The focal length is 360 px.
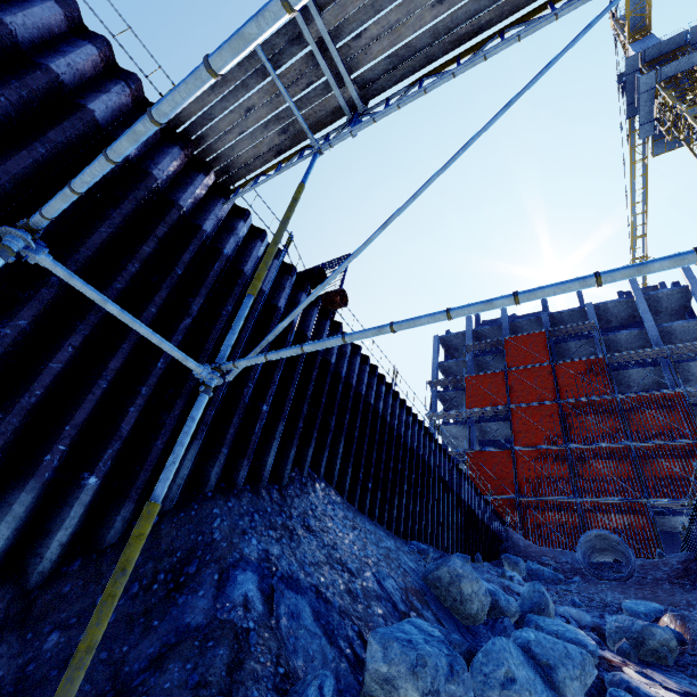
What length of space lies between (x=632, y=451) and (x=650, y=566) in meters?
13.2

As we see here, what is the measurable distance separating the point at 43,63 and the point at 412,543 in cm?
1148

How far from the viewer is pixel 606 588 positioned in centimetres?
1478

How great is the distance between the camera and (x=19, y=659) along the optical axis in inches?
117

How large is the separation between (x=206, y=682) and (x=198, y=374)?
2502 millimetres

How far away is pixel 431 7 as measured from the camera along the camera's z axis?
4364 millimetres

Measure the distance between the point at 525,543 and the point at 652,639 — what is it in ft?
38.9

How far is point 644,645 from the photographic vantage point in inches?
345

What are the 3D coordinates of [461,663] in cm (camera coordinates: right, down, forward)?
(103, 288, 334)

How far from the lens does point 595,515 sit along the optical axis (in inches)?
1090

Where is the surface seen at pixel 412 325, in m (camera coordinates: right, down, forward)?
(0.38, -0.14, 2.16)

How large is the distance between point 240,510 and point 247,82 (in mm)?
6228

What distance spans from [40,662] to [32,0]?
23.7 ft

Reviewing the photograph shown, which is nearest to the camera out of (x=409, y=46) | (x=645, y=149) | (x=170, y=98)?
(x=170, y=98)

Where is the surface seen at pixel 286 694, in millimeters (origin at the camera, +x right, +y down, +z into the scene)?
(-536, 2974, 3124)

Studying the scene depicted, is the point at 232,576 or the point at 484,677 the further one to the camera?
the point at 484,677

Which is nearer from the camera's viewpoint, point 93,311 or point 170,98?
point 170,98

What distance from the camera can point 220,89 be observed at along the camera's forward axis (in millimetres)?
5446

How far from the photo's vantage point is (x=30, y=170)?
13.5ft

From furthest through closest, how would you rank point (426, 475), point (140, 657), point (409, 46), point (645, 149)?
point (645, 149), point (426, 475), point (409, 46), point (140, 657)

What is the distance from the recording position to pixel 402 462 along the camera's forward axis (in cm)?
1101

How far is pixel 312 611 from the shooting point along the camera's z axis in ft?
13.9

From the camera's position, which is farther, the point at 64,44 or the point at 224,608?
the point at 64,44
